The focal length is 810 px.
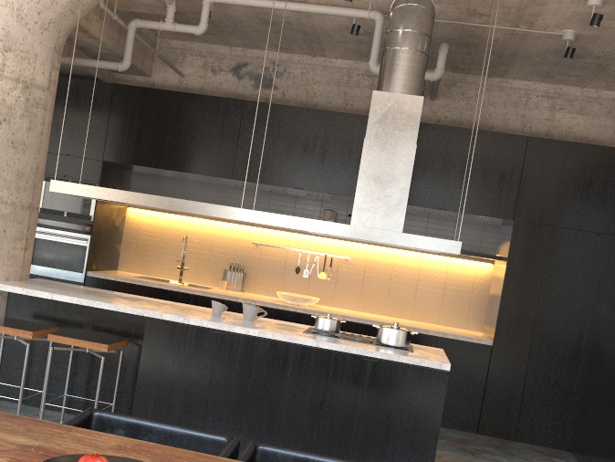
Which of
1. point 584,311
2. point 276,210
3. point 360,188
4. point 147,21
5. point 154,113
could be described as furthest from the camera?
point 276,210

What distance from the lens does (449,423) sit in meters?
8.24

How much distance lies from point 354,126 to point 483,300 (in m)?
2.51

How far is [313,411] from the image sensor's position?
5.63 meters

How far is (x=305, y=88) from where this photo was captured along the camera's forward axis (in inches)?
377

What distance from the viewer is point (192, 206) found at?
601 centimetres

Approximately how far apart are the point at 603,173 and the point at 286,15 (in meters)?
3.46

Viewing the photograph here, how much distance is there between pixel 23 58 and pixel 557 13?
4.31 metres

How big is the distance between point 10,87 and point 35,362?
84.5 inches

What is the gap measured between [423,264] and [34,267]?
14.4ft

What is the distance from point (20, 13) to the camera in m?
6.10

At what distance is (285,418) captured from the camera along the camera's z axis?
18.6 feet

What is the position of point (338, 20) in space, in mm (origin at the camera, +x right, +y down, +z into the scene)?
(288, -2027, 7975)

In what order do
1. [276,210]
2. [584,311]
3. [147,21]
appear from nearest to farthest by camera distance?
[147,21] → [584,311] → [276,210]

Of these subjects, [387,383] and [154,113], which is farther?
[154,113]

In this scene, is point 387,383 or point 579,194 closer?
point 387,383

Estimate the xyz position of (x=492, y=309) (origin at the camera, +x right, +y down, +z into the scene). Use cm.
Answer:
(196, 84, 875)

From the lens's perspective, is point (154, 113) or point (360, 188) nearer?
point (360, 188)

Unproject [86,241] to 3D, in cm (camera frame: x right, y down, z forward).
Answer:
(-242, 11, 871)

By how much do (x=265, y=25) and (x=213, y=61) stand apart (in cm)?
136

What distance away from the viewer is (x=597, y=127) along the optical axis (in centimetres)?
919

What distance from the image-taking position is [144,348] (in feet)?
19.0

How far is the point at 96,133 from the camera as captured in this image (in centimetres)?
876
